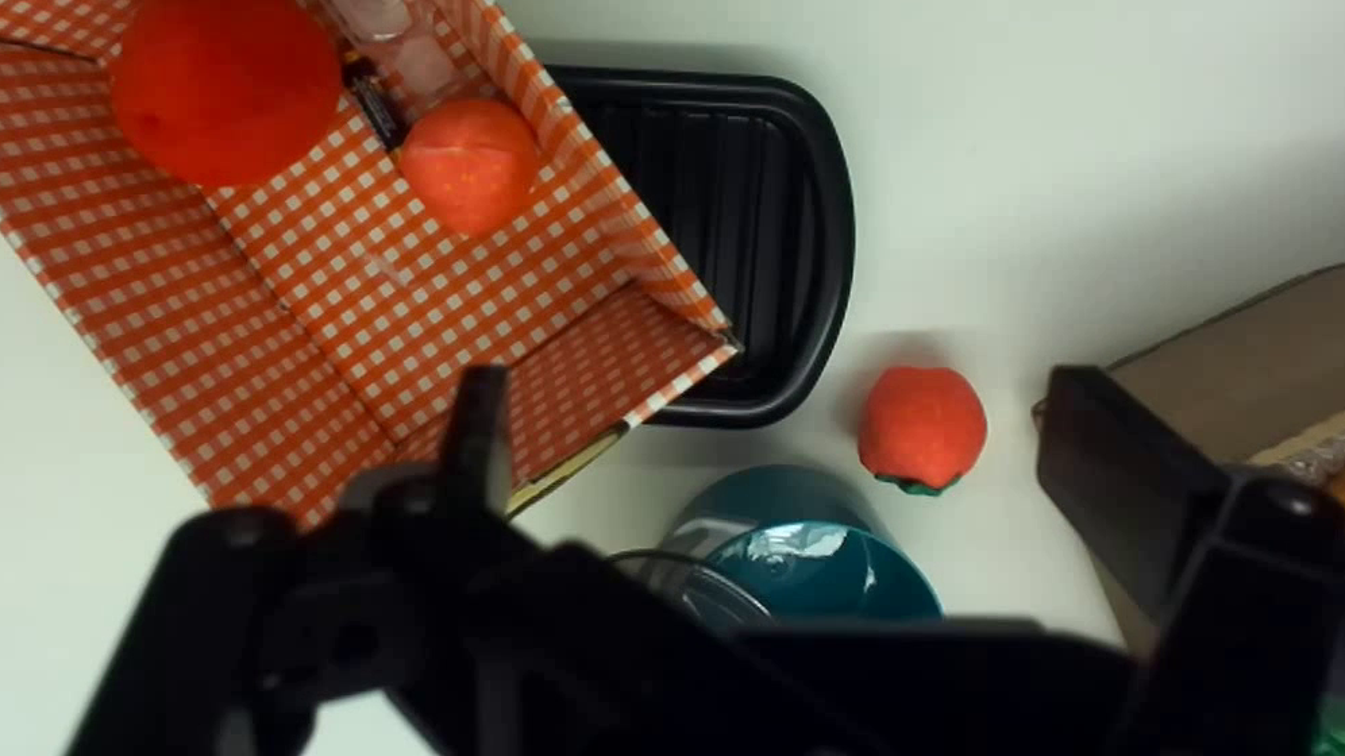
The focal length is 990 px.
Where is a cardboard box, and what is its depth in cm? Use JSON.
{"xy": [1299, 375], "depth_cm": 37.3}
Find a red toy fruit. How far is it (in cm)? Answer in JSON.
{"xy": [226, 76], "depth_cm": 34.4}
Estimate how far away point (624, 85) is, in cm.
42.1
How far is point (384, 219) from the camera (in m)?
0.419
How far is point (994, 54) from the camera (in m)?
0.435
